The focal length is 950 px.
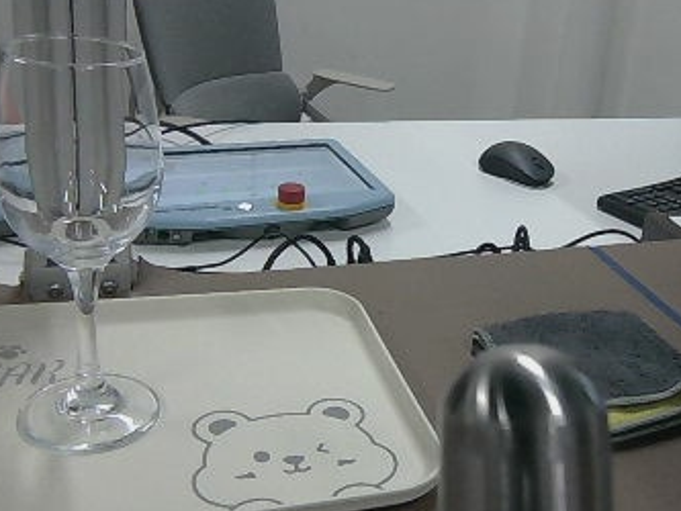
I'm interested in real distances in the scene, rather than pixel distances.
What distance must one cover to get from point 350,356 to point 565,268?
9.22 inches

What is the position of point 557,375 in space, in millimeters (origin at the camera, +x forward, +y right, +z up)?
(100, 23, -13)

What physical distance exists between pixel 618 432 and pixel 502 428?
0.454 meters

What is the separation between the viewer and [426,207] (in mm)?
1126

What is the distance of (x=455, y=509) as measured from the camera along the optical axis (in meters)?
0.100

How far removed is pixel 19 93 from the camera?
44.8 centimetres

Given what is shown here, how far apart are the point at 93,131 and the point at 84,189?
1.04 inches

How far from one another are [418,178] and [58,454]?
2.567 feet

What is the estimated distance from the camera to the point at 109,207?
0.459 metres

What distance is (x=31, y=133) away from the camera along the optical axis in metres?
0.449

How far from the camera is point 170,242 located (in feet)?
3.181

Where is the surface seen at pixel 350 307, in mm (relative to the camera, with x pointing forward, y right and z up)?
(641, 7, -35)

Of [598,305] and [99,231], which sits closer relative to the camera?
[99,231]

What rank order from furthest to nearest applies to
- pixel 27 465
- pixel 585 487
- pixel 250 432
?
pixel 250 432, pixel 27 465, pixel 585 487

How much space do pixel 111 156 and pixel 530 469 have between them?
0.387 m

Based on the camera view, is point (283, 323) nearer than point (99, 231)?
No

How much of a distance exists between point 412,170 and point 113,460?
0.801m

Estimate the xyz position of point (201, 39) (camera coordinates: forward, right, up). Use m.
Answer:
(2.020, -0.285, 0.448)

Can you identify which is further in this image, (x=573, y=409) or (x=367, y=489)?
(x=367, y=489)

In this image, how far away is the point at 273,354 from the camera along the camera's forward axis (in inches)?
23.37

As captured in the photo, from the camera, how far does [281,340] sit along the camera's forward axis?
2.000 feet

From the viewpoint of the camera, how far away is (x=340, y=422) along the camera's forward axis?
53.0cm

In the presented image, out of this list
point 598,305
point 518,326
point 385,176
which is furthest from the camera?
point 385,176
